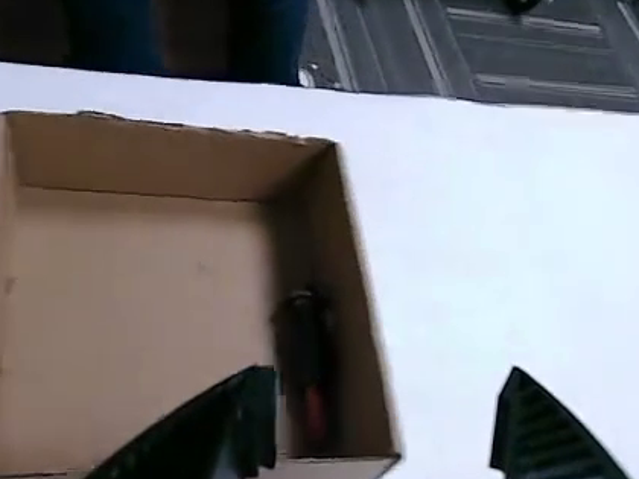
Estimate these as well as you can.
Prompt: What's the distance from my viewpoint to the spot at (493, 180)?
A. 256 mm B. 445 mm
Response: B.

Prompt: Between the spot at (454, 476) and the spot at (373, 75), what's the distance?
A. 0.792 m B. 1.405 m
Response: B.

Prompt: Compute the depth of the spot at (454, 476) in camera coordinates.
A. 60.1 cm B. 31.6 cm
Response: B.

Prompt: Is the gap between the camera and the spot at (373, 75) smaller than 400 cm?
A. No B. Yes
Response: B.

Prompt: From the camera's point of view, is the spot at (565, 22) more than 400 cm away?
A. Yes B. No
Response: B.

